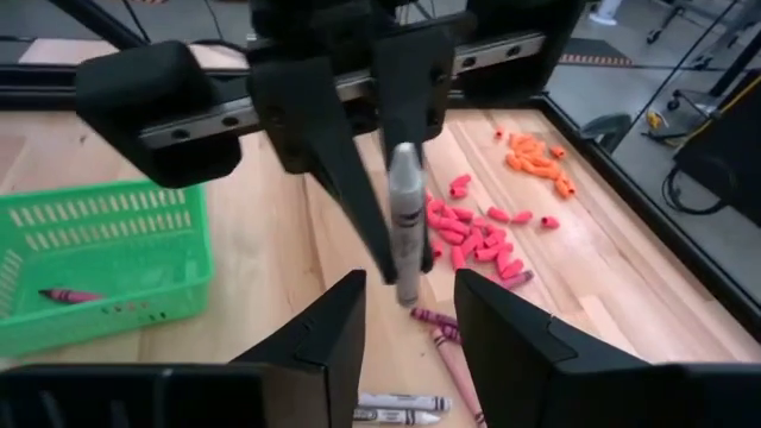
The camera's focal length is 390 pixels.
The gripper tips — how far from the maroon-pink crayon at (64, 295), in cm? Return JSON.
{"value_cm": 30.0}
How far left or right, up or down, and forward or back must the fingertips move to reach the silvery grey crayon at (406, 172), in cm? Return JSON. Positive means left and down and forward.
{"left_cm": 0.4, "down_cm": -3.2, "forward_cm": -0.4}
